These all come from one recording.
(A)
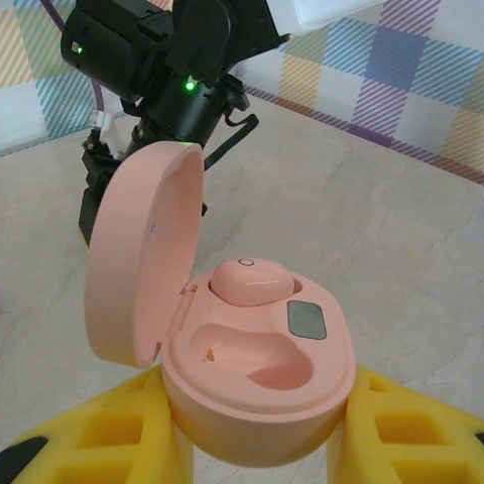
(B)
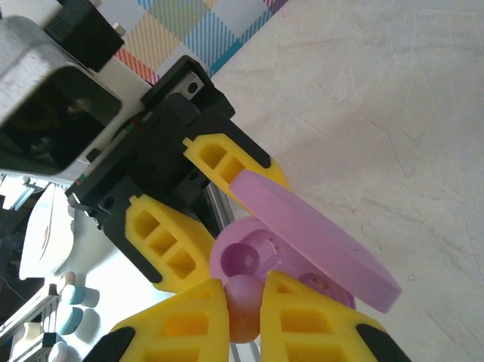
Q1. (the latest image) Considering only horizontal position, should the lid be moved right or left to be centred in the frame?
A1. left

